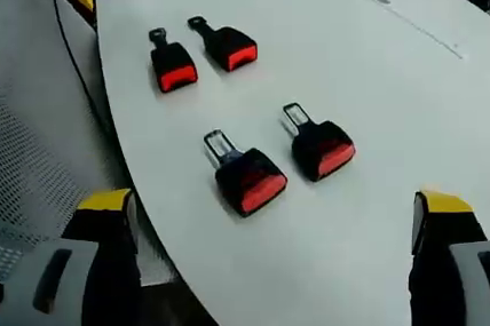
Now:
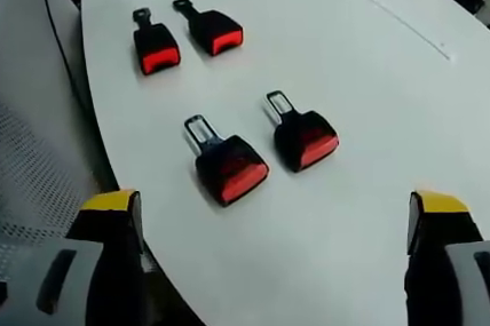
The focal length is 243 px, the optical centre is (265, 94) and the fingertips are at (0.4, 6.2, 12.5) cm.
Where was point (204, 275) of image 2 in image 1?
[224, 284]
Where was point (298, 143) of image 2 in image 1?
[315, 153]
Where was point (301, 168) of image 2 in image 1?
[319, 178]
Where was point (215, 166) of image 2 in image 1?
[235, 179]
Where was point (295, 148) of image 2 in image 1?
[313, 158]
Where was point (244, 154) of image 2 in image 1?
[262, 166]
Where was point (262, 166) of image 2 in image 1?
[280, 177]
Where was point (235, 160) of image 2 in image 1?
[254, 172]
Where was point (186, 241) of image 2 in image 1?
[207, 252]
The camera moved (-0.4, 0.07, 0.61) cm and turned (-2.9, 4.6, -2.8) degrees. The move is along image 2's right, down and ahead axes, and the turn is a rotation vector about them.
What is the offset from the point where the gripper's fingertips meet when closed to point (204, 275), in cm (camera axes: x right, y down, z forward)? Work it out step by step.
In image 1: (224, 284)
Lens distortion: too large to triangulate
Estimated depth ~ 14.8 cm
Right of the camera ~ -4.8 cm
Down from the camera ~ 14.2 cm
From the fingertips = (right, down, depth) - fingertips = (-4.8, 14.2, 14.8) - (0.4, 6.2, 12.5) = (-5.2, 8.0, 2.3) cm
If I closed now, would that point be between the fingertips? no
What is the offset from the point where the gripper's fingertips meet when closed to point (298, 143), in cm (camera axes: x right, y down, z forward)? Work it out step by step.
In image 1: (315, 153)
Lens distortion: small
With the camera's turn undone = (315, 153) rotated by (2.9, -4.6, 2.8) degrees = (292, 141)
Disparity in x = 292 - 298 = -6 px, too small to triangulate
Estimated depth ~ 21.9 cm
Right of the camera = (x - centre x) * depth / focal length = (298 - 265) * 21.9 / 243 = 3.0 cm
Down from the camera = (y - centre y) * depth / focal length = (143 - 94) * 21.9 / 243 = 4.4 cm
From the fingertips = (right, down, depth) - fingertips = (3.0, 4.4, 21.9) - (0.4, 6.2, 12.5) = (2.6, -1.8, 9.4) cm
If I closed now, would that point be between the fingertips? no
